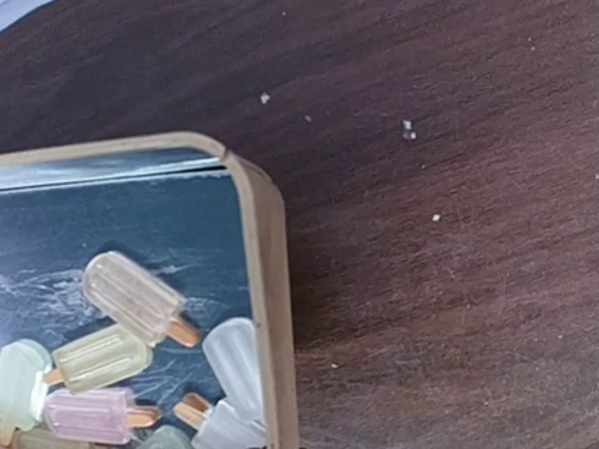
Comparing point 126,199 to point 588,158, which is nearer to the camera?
point 126,199

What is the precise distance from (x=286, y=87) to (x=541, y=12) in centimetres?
11.8

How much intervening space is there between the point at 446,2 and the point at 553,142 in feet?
0.24

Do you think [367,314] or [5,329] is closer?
[5,329]

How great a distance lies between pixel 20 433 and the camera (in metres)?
0.14

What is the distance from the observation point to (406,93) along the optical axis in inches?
7.35

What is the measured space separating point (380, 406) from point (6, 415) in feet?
0.45

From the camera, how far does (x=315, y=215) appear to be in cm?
18.7

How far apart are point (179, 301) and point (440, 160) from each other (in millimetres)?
111

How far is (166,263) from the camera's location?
133 mm

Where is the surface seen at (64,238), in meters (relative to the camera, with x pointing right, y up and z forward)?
(-0.071, -0.005, 0.136)

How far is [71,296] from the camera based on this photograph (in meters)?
0.14

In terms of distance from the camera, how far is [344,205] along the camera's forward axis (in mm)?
186

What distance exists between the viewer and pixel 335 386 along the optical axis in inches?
7.09

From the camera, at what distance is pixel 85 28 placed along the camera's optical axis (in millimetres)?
208

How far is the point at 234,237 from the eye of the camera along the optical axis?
130mm

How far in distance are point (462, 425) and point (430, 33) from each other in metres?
0.16

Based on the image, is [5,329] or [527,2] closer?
[5,329]

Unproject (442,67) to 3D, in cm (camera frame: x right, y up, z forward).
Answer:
(5.8, 6.3, 18.6)

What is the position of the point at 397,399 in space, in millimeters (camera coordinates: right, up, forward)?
(38, -67, 177)

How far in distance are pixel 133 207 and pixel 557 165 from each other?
0.16 metres
